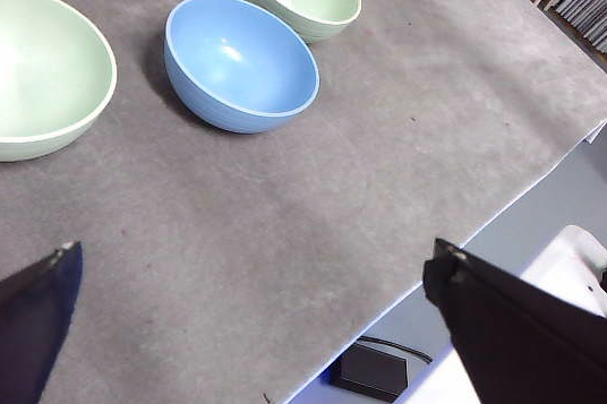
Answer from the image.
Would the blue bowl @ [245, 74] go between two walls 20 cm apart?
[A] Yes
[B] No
A
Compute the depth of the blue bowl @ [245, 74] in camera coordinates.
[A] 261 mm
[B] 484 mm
B
